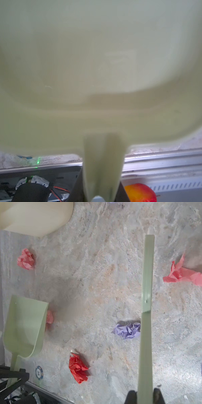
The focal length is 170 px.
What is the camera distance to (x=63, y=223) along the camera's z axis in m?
0.474

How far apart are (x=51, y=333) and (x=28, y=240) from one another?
0.291m

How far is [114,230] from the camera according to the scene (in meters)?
0.366

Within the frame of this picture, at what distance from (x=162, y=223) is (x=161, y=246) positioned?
0.037 metres

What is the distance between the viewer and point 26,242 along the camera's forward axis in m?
0.627

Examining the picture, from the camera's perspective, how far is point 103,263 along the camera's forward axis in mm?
392

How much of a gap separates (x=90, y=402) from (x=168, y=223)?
16.28 inches

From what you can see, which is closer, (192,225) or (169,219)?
(192,225)

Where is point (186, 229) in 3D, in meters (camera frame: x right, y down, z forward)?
(0.139, -0.112, 0.258)

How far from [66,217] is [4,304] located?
0.455 m

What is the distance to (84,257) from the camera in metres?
0.436

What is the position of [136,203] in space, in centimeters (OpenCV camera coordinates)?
(7.0, -17.8, 32.4)

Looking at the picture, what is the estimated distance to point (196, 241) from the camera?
0.810ft

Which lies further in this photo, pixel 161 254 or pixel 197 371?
pixel 161 254

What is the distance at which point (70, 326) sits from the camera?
0.483m

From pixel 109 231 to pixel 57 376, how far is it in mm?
399

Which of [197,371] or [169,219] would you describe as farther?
[169,219]

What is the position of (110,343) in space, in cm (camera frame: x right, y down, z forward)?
(2.4, 8.3, 38.6)

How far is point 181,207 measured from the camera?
26.2 centimetres

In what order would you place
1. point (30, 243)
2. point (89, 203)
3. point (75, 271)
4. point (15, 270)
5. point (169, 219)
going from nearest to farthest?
point (169, 219), point (89, 203), point (75, 271), point (30, 243), point (15, 270)

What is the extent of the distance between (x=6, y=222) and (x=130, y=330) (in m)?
0.340

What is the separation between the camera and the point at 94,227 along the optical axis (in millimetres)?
407

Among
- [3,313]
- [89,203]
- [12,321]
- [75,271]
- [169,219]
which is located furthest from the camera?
[3,313]
